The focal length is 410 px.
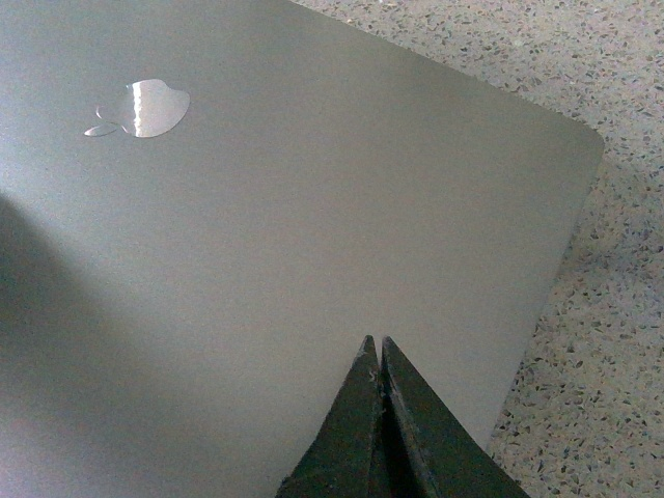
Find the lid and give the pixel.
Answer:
[312,209]

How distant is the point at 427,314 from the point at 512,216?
56 millimetres

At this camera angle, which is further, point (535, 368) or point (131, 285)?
point (535, 368)

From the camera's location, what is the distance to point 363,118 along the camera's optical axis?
179mm

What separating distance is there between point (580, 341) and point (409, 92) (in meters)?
0.126

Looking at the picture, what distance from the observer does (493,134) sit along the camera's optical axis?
175 mm

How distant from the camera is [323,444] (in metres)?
0.065

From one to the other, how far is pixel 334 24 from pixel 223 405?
0.607ft

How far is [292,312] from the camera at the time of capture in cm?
11.6

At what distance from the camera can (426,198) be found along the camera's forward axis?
0.158 m

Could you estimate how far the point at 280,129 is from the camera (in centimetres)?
16.7

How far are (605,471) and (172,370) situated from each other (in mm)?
152

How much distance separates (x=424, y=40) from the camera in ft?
0.672

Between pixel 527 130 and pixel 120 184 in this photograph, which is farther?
pixel 527 130

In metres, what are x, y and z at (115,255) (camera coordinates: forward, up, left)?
(0.121, 0.000, 0.064)

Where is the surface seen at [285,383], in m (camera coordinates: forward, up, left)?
(0.107, -0.033, 0.012)

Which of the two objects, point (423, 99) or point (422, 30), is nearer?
point (423, 99)

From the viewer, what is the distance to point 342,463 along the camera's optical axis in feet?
0.203
